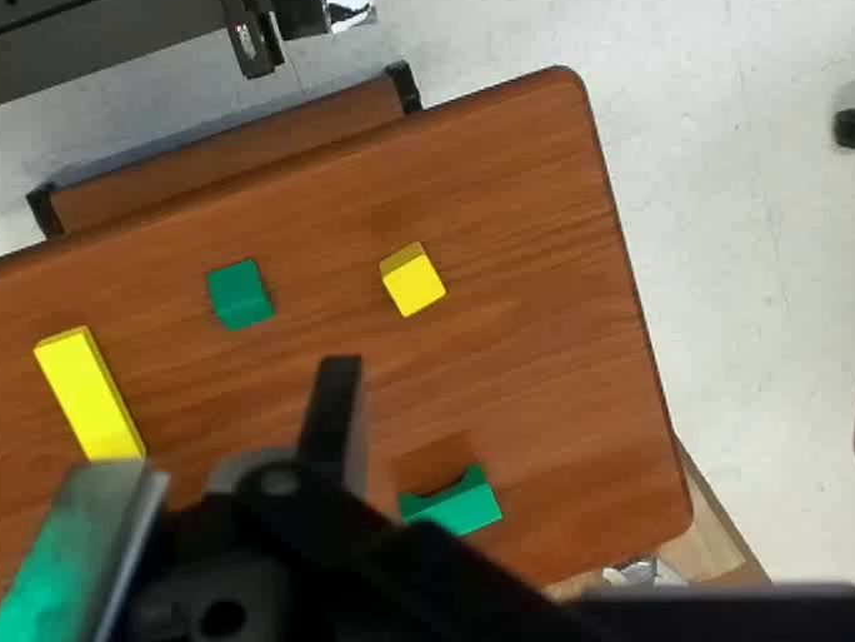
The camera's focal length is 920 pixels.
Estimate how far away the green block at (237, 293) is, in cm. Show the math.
Real size: about 3.6 cm
Endpoints: (227, 267), (249, 324)
Apparent size = sqrt((249 - 227)^2 + (324 - 267)^2) = 61 px
Depth = focal length * real size / apparent size = 920 * 3.6 / 61 = 54.3 cm
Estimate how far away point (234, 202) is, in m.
0.532
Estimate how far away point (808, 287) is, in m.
1.529
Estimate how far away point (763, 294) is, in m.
1.521
